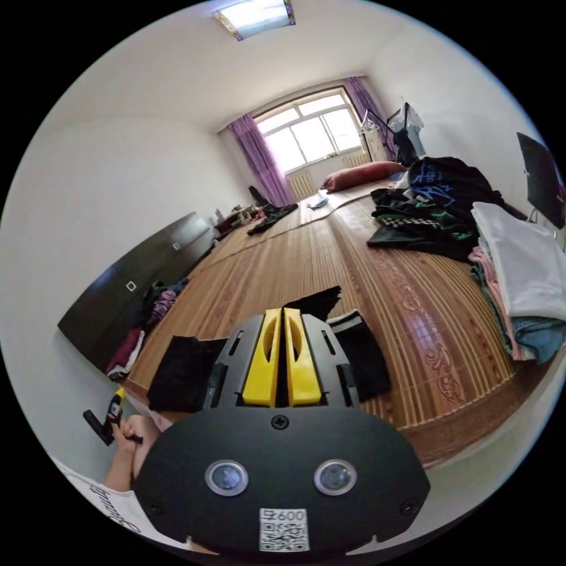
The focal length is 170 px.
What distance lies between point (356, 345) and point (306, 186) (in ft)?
15.160

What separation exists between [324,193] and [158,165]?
231.7 cm

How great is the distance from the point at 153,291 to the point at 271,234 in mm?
1082

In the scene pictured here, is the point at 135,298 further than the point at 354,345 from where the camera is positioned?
Yes

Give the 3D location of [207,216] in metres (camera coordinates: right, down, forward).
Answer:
(-1.196, -1.210, 2.439)

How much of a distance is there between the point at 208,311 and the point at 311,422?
0.843 m

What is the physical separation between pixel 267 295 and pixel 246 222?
2.132m

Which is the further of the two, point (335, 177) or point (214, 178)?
point (214, 178)

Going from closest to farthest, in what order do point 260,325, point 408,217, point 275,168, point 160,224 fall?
1. point 260,325
2. point 408,217
3. point 160,224
4. point 275,168

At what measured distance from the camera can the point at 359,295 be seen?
0.434 m

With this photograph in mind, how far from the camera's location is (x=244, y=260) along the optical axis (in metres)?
1.071

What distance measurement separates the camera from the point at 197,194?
89.55 inches

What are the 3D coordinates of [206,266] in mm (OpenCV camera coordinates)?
(-682, -222, 1443)

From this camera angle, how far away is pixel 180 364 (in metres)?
0.501

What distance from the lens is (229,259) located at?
123.6 cm

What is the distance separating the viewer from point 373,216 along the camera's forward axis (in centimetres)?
63.9

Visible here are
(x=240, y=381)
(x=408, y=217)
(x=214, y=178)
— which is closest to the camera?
(x=240, y=381)

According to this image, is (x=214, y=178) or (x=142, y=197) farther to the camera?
(x=214, y=178)

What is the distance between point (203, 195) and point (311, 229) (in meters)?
2.441

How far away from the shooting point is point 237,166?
3.673 metres

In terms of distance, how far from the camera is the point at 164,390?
43.8 cm

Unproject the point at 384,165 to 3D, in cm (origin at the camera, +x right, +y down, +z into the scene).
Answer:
(95.6, -115.0, 109.9)

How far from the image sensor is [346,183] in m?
1.226
